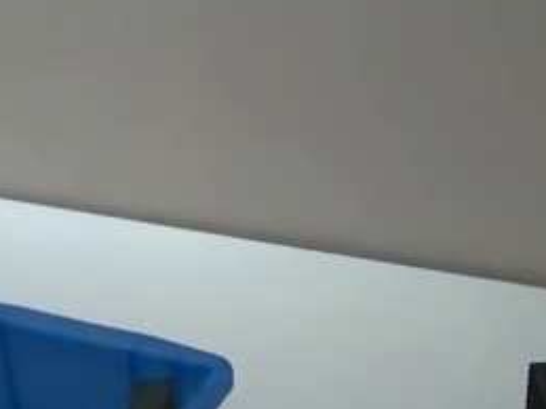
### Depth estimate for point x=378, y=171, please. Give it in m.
0.580m

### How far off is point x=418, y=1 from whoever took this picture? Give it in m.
0.520m

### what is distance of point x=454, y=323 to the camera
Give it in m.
0.527m

